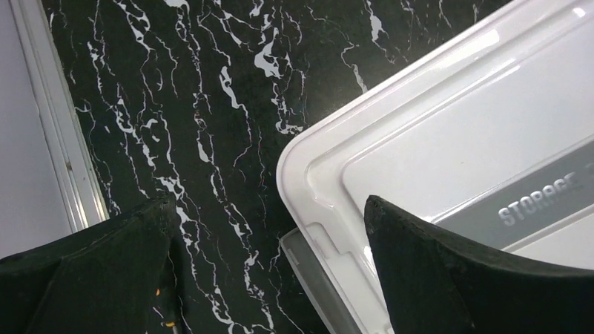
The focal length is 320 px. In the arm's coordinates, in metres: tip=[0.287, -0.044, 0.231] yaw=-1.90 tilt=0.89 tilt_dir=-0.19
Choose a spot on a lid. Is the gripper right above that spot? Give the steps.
Lid: at (459, 142)
Going straight down, the gripper lands at: (286, 189)
Offset right in the picture ≈ 0.106 m
Offset up in the picture ≈ 0.030 m
Picture right, in the arm's axes = (cos(yaw), sin(yaw)) = (cos(-1.90), sin(-1.90)) = (-0.323, -0.946)
Picture up, in the arm's axes = (-sin(yaw), cos(yaw)) = (0.946, -0.323)
Move = offset right × picture right + offset up × picture up = 0.106 × (-0.323, -0.946) + 0.030 × (0.946, -0.323) = (-0.006, -0.110) m
Target = tip + move = (0.287, -0.044) + (-0.006, -0.110) = (0.281, -0.154) m
Distance to move = √((-0.006)² + (-0.110)²) = 0.110 m
Lined up (within 0.02 m)? 0.110 ≥ 0.02, so no
